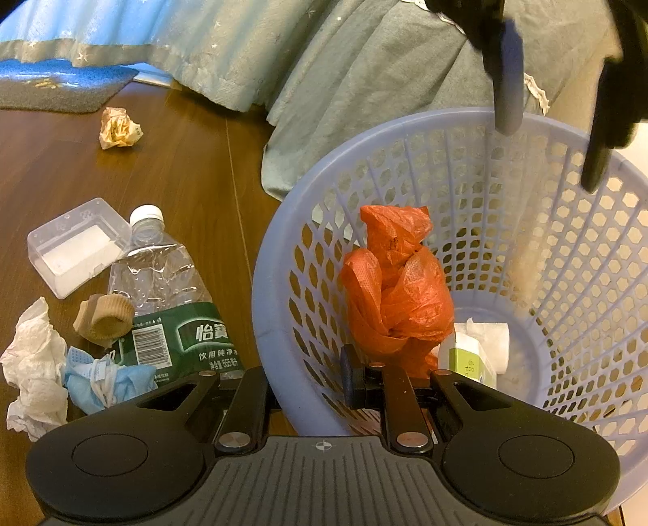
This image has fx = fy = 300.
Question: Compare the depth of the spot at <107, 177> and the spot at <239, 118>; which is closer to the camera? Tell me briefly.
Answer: The spot at <107, 177>, by the look of it.

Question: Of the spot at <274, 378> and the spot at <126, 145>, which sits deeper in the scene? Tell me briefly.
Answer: The spot at <126, 145>, I'd say.

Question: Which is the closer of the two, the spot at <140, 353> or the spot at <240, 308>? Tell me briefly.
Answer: Pretty sure it's the spot at <140, 353>.

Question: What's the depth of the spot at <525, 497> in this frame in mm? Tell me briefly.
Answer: Roughly 32 millimetres from the viewpoint.

